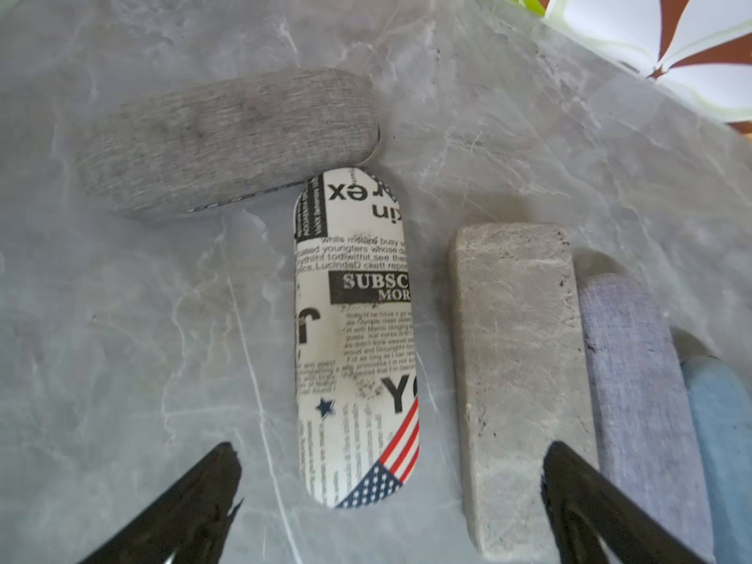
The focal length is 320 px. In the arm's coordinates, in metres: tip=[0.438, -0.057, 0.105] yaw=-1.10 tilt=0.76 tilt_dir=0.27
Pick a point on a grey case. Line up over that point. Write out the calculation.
Grey case: at (212, 145)
Spot straight below the gripper: (368, 431)
Gap right in the image ≈ -0.084 m
Gap up in the image ≈ 0.131 m
Image right, in the arm's axes = (cos(yaw), sin(yaw)) = (cos(-1.10), sin(-1.10)) = (0.454, -0.891)
Image up, in the arm's axes = (-sin(yaw), cos(yaw)) = (0.891, 0.454)
Move = gap right × image right + gap up × image up = -0.084 × (0.454, -0.891) + 0.131 × (0.891, 0.454) = (0.079, 0.134) m
New position = tip + move = (0.438, -0.057) + (0.079, 0.134) = (0.517, 0.077) m
Length of the move = √(0.079² + 0.134²) = 0.156 m
Already lined up (within 0.02 m)? 0.156 ≥ 0.02, so no
